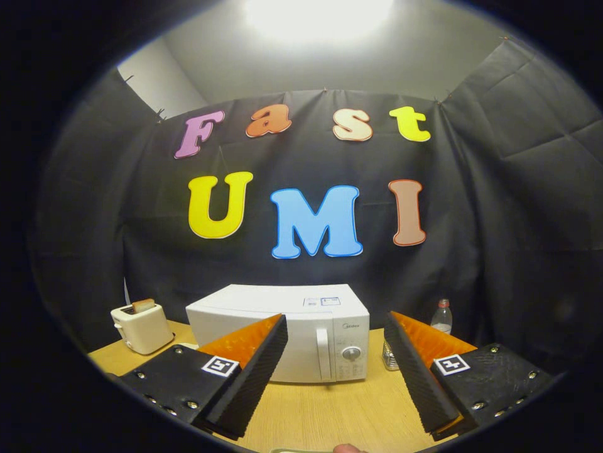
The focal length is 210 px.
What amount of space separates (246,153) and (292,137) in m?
0.217

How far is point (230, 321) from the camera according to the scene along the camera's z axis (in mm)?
339

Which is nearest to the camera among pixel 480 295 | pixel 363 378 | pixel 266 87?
pixel 363 378

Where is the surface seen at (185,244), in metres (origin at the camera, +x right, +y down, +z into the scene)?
(-0.506, 0.080, 0.787)

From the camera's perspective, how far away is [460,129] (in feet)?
2.111

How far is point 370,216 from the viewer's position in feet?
2.405

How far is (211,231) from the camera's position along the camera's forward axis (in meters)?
0.795

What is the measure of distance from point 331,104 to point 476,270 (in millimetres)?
1063

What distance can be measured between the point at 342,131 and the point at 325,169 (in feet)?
0.771

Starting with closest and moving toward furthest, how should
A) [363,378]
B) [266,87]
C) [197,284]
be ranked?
[363,378]
[197,284]
[266,87]

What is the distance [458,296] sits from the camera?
562 millimetres

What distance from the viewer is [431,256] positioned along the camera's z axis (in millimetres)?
659

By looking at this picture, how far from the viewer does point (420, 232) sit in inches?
27.21

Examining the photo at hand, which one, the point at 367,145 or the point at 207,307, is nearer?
the point at 207,307

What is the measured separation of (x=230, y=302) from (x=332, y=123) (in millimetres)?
880

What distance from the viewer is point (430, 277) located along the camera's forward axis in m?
0.642

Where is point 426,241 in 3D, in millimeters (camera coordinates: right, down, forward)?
(475, 62, 681)

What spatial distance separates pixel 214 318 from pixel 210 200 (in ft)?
2.021

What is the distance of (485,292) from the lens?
18.65 inches

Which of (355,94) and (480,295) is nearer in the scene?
(480,295)

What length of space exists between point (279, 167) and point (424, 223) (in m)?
0.641

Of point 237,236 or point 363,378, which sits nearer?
point 363,378

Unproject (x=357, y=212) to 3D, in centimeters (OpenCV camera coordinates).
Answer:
(20.7, -6.2, 74.2)
